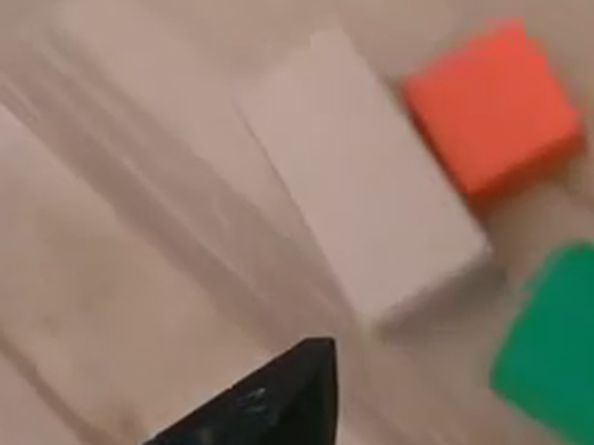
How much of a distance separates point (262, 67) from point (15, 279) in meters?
0.085

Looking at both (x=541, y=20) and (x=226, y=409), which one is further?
(x=541, y=20)

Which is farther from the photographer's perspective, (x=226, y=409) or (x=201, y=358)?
(x=201, y=358)

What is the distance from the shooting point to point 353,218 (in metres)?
0.152

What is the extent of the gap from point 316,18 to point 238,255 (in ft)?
0.204

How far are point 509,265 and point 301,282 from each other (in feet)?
0.160

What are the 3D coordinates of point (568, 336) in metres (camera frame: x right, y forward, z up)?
(0.050, 0.139, -0.021)

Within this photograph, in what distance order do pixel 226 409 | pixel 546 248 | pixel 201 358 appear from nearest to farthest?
1. pixel 226 409
2. pixel 546 248
3. pixel 201 358

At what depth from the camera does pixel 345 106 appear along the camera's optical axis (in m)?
0.158

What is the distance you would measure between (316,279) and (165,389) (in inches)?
1.78

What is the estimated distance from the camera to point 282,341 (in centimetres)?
18.5

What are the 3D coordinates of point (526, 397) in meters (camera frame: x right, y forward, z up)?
(0.044, 0.146, -0.033)

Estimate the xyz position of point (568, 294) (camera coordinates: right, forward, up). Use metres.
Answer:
(0.050, 0.141, -0.013)

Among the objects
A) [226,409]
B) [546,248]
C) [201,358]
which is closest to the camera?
[226,409]

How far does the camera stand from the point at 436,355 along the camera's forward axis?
0.169 metres

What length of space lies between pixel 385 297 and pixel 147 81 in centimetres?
10.4

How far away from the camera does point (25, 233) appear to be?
222mm

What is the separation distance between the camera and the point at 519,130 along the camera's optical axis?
156 mm

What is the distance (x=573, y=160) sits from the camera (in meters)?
0.164

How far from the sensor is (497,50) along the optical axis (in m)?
0.161

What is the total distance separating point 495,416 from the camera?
6.34 inches

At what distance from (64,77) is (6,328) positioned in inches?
2.71
